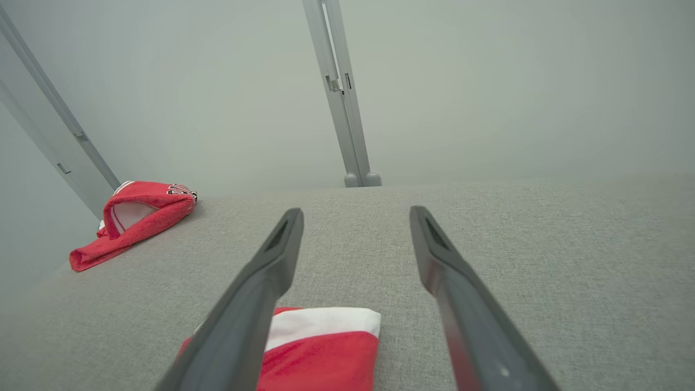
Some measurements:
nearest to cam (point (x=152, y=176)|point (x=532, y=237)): point (x=532, y=237)
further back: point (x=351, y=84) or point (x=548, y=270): point (x=351, y=84)
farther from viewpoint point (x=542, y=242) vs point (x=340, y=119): point (x=340, y=119)
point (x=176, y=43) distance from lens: 0.692 m
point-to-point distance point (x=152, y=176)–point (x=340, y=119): 0.818 m
